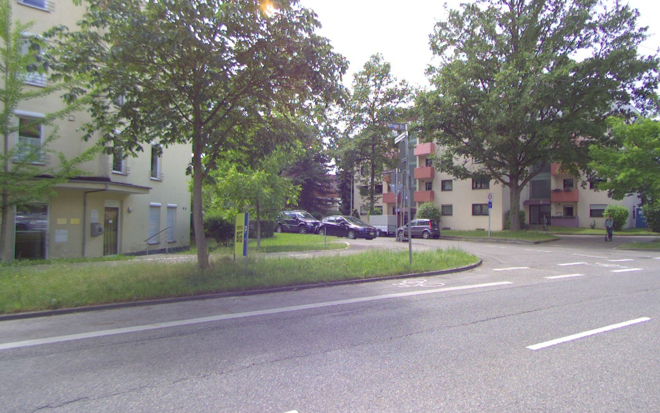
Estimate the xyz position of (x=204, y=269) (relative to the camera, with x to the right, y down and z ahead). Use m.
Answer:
(-2.76, 1.34, 8.36)

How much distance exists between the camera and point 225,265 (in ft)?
28.7

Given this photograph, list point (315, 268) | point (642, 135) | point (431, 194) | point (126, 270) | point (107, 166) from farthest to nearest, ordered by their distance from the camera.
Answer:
point (431, 194) → point (642, 135) → point (107, 166) → point (315, 268) → point (126, 270)

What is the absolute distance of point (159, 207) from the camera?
67.5ft

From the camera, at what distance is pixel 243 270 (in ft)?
27.9

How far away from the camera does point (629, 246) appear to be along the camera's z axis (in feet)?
64.2

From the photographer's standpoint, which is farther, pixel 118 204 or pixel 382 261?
pixel 118 204

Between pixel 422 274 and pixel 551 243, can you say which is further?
pixel 551 243

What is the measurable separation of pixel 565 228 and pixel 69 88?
3827cm

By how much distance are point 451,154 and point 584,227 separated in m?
14.6

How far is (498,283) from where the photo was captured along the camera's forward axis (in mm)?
8828

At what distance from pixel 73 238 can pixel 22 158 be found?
406 centimetres

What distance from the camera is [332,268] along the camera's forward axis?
939 cm

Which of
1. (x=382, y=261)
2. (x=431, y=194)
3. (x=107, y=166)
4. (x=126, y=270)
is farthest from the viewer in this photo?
(x=431, y=194)

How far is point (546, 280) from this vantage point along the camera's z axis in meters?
9.29

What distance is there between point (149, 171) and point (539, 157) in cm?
2971

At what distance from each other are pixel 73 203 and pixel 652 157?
31802 mm

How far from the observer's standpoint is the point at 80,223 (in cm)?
1540

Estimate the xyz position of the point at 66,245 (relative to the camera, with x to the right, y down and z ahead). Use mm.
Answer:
(-10507, 1500, 15053)

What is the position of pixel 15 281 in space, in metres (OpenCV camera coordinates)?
(-5.75, 1.32, 6.91)

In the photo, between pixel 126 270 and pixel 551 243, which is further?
pixel 551 243

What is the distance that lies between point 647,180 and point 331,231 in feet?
55.6

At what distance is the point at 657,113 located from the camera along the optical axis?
1934cm
